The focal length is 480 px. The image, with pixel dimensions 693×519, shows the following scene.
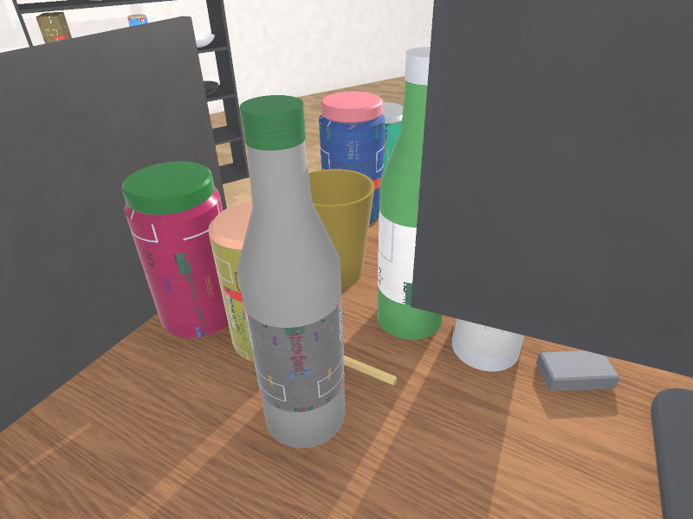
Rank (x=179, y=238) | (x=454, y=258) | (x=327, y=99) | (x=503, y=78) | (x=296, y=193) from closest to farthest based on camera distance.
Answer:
(x=503, y=78)
(x=296, y=193)
(x=454, y=258)
(x=179, y=238)
(x=327, y=99)

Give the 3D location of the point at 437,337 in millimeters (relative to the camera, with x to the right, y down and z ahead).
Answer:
(80, 69, 421)

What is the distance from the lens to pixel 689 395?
35.3cm

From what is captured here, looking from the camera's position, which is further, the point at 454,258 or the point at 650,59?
the point at 454,258

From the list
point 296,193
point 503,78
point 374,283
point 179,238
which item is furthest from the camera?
point 374,283

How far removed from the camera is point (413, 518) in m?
0.29

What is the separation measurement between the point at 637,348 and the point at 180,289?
1.049 ft

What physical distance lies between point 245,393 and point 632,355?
0.877 ft

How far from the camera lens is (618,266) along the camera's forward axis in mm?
236

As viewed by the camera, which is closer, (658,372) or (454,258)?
(454,258)

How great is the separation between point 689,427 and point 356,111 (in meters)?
0.39

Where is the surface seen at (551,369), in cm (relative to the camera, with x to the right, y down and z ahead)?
(15.8, 8.5, 36.9)

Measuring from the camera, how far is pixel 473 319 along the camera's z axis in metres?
0.29

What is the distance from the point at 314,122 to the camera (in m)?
2.75

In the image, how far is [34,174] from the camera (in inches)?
25.33

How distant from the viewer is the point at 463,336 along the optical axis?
38.4cm

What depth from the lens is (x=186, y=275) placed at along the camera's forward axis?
1.249 feet

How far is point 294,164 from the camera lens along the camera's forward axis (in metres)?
0.23

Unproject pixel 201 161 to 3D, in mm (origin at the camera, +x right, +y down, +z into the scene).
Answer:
(-275, -186, 905)

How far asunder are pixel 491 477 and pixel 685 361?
0.14m

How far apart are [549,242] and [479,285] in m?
0.05

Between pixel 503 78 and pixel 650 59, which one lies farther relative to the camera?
pixel 503 78

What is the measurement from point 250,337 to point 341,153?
0.28 m
